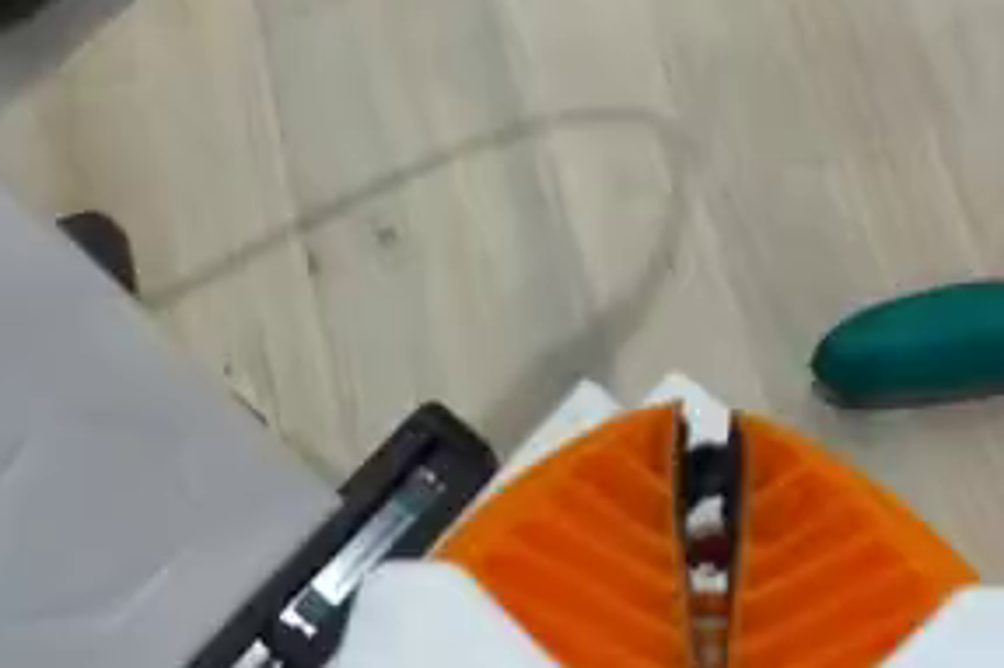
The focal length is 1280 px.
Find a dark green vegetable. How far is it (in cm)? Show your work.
Pixel: (960, 340)
Edges: (951, 283), (966, 401)
Size in pixels = √((966 − 951)² + (401 − 283)²) = 119 px
Actual size ≈ 3.8 cm
Distance = focal length × actual size / size in pixels = 1280 × 3.8 / 119 = 40.9 cm
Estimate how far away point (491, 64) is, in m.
0.466
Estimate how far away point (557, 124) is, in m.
0.458
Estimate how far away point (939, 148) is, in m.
0.446
